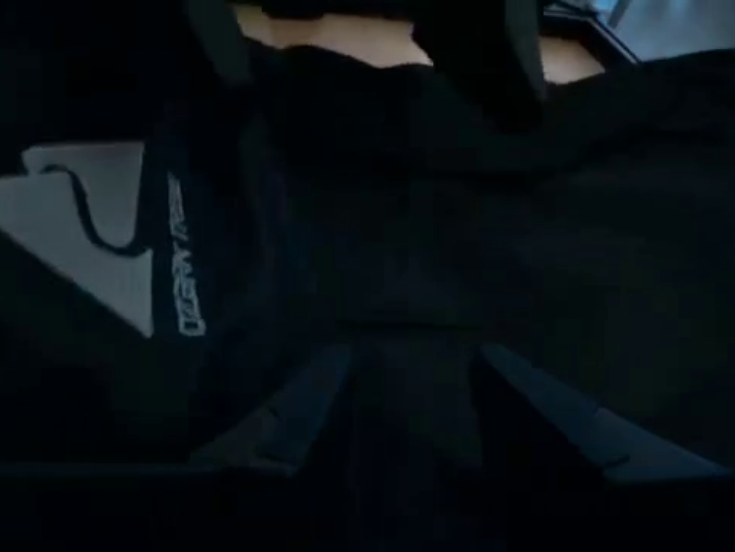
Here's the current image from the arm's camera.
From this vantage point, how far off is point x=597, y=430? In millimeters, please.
Close to 66 millimeters.
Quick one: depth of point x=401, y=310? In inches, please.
It's roughly 7.8 inches from the lens.
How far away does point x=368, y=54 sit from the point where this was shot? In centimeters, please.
38.8 centimeters or so.
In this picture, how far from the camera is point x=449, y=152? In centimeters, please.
It's roughly 24.6 centimeters from the lens.
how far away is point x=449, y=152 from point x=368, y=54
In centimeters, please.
18.5 centimeters
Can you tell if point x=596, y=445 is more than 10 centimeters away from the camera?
No.
